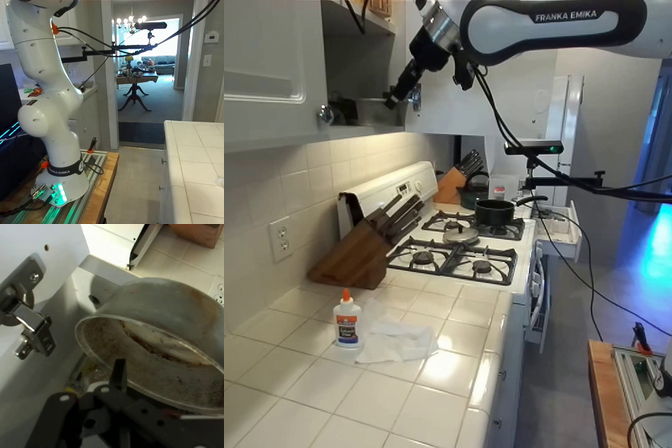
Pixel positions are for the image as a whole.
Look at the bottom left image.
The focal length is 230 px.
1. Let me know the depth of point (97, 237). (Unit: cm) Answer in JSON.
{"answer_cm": 49.5}
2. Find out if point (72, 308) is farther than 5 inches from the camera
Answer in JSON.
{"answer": true}
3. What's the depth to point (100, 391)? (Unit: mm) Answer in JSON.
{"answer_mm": 115}
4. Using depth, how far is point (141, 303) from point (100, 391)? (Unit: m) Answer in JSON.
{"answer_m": 0.063}
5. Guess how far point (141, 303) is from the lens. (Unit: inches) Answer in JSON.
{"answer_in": 5.8}
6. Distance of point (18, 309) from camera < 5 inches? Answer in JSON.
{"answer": false}
